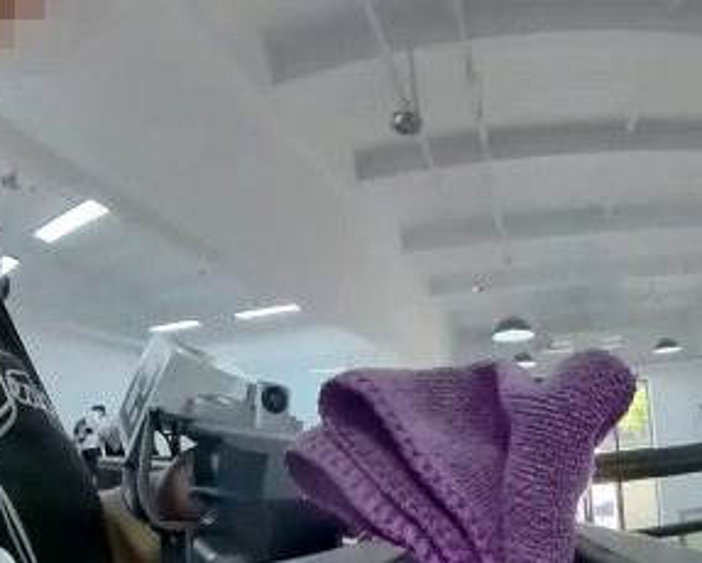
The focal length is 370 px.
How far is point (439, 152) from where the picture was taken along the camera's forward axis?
388.5cm

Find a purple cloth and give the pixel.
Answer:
(478, 512)

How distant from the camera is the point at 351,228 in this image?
4.659m

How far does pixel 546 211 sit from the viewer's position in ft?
15.124

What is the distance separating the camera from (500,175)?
4.045 m

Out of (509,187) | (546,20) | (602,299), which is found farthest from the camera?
(602,299)

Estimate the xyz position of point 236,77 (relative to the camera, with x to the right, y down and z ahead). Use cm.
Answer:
(-97.9, -158.1, 298.2)

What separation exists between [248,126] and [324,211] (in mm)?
1301

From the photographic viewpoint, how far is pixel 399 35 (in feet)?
8.434

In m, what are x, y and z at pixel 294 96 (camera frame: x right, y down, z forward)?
(-0.561, -1.599, 3.347)

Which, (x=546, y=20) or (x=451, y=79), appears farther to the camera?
(x=451, y=79)

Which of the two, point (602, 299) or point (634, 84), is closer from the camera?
point (634, 84)

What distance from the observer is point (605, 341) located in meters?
6.466

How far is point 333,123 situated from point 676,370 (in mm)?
8577

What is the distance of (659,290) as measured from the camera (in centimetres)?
531.1

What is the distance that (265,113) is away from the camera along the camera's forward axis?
3.336m

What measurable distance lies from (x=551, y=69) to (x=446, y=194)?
195.0 centimetres

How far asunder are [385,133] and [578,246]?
3.329 metres
